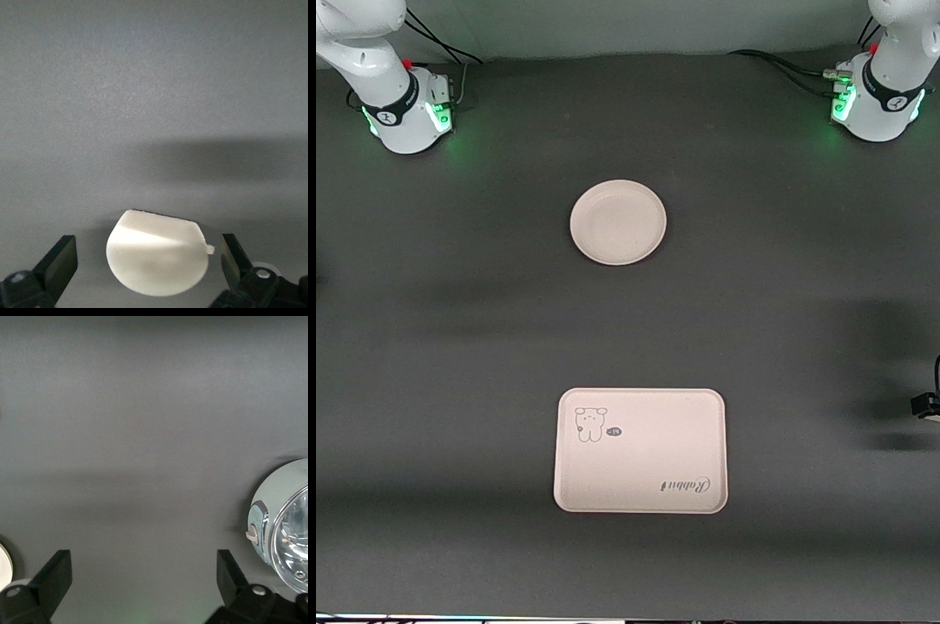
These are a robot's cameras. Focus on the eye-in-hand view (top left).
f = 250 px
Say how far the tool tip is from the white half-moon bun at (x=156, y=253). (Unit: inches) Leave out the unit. 0.4
